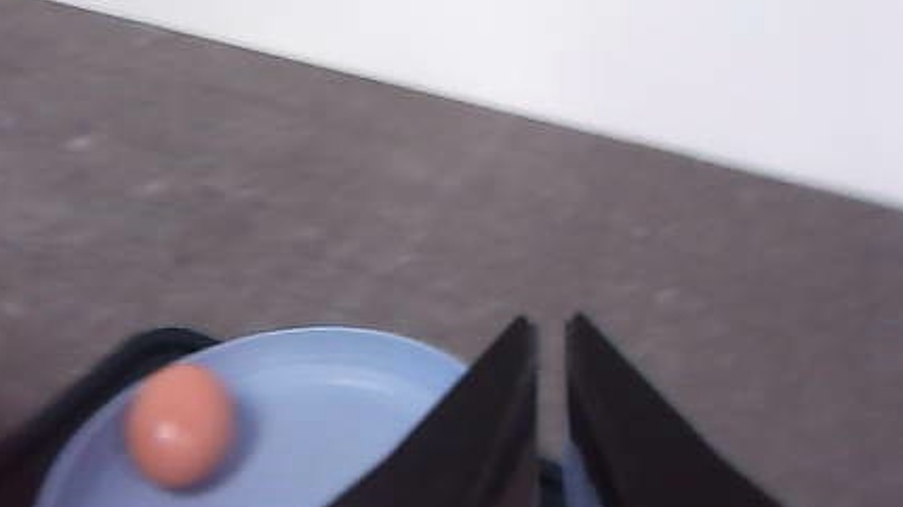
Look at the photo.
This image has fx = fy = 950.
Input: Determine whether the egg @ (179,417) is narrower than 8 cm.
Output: Yes.
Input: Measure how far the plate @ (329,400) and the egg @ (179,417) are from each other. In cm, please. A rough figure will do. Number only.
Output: 8
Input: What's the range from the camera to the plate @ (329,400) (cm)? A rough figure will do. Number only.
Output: 47
